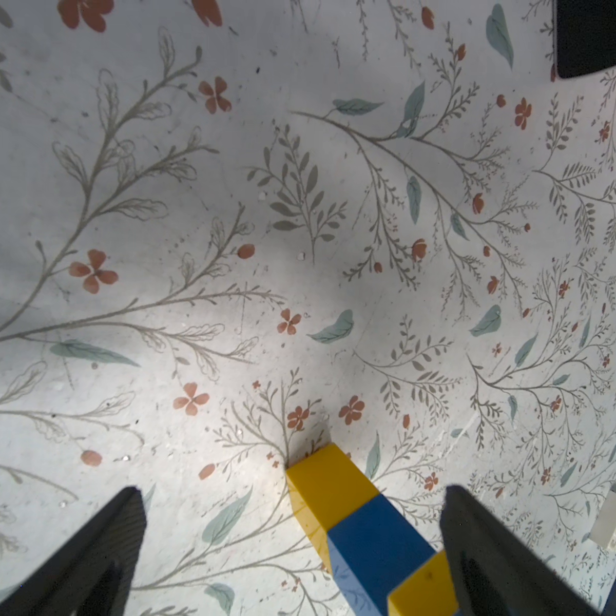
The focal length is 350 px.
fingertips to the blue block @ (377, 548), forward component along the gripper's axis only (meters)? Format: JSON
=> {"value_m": 0.021}
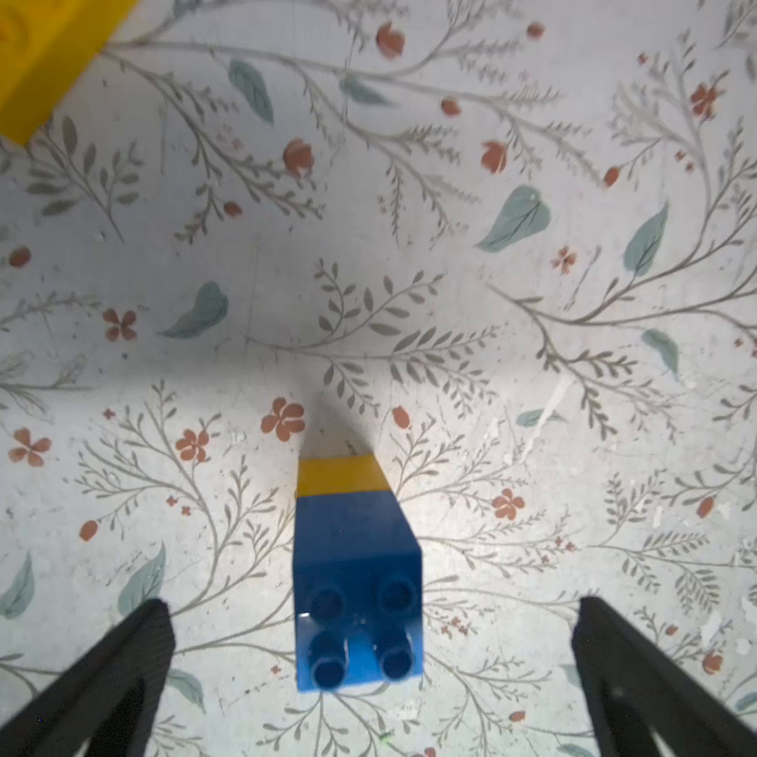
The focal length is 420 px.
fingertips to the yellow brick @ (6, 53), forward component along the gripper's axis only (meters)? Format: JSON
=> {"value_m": 0.091}
